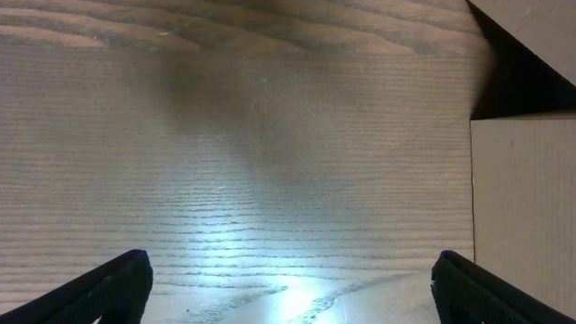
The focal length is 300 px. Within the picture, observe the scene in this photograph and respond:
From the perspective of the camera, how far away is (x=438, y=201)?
25.1 centimetres

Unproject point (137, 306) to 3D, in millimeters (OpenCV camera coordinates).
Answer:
(-45, 43, 89)

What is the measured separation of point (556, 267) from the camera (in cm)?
18.6

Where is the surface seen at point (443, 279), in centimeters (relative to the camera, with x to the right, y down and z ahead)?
(4.6, 3.4, 8.8)

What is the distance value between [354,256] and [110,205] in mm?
190

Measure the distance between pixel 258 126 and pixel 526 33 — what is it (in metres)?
0.182

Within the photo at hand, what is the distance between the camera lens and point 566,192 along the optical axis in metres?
0.173

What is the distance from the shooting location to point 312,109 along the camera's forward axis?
227 millimetres

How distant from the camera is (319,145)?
23.1 cm

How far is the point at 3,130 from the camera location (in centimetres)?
19.7

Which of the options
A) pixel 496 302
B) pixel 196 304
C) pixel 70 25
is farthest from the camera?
pixel 196 304

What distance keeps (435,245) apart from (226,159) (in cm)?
19.0

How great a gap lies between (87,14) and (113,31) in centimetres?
1.9

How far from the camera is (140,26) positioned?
0.202 metres

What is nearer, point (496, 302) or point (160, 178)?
point (496, 302)

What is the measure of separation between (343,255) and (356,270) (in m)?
0.018

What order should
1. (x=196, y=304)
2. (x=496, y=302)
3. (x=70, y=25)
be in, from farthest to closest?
(x=196, y=304)
(x=70, y=25)
(x=496, y=302)

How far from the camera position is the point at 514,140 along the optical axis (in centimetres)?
20.3

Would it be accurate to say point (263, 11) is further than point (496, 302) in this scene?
Yes

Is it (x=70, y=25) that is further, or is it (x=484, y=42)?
(x=484, y=42)

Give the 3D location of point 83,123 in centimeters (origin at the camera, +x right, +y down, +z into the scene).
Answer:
(-14.0, -2.6, 20.4)

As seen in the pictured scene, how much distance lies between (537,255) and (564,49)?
0.129 metres

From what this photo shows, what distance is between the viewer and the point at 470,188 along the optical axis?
0.835 feet
